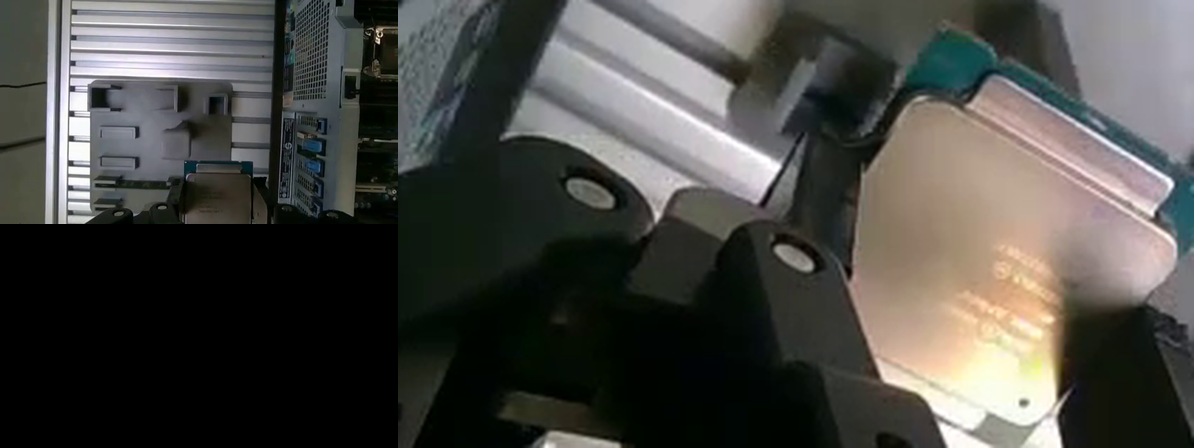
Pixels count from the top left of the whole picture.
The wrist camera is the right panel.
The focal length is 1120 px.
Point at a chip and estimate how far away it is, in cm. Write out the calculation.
Location: (1023, 226)
Edge pixels: (864, 157), (1108, 309)
Span in the image = sqrt((1108 - 864)^2 + (309 - 157)^2) = 287 px
Real span: about 3.6 cm
Depth = focal length * real span / span in the image = 1120 * 3.6 / 287 = 14.0 cm
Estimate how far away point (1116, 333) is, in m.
0.148
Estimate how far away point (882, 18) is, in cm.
35.4
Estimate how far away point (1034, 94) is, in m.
0.133
